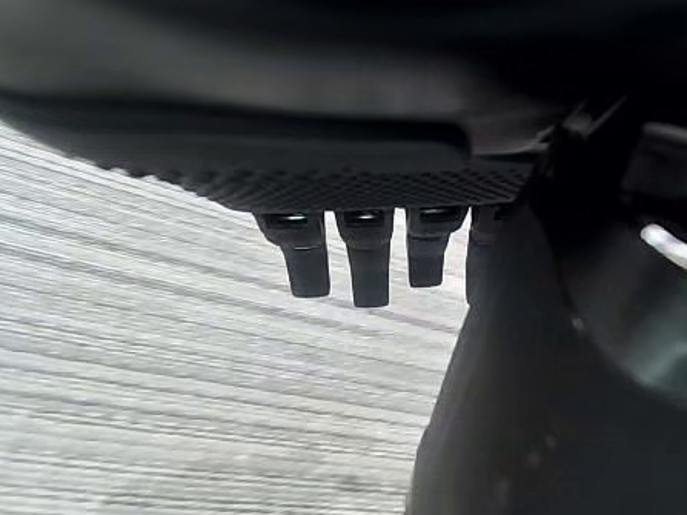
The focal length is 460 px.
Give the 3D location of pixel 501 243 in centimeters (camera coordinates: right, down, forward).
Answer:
(2.4, -0.2, 6.9)

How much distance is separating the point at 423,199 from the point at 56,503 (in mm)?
197

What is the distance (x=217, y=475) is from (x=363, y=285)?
0.124 meters

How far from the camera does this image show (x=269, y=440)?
24.6 centimetres

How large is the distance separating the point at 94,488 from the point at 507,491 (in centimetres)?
19.8

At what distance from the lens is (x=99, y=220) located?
318 mm

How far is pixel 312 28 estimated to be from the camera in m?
0.047

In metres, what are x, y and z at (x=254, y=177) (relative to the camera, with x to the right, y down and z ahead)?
(-0.014, -0.013, 0.076)

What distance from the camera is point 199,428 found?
238 mm

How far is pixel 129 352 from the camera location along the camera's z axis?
254 millimetres

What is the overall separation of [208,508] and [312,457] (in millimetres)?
54

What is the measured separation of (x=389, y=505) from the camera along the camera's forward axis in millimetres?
243

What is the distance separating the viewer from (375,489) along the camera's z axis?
24.7cm

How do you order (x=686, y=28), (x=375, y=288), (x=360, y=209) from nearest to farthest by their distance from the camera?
(x=686, y=28)
(x=360, y=209)
(x=375, y=288)

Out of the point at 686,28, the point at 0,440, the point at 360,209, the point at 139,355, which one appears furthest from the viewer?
the point at 139,355

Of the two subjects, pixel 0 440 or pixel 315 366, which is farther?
pixel 315 366

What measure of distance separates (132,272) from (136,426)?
0.328 ft

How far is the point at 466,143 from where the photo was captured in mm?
64

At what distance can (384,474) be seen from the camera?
25.5 cm

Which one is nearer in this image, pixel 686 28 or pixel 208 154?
pixel 686 28

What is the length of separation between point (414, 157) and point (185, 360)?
0.745 feet

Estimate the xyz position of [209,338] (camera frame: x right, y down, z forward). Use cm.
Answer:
(-7.5, 4.6, 28.0)
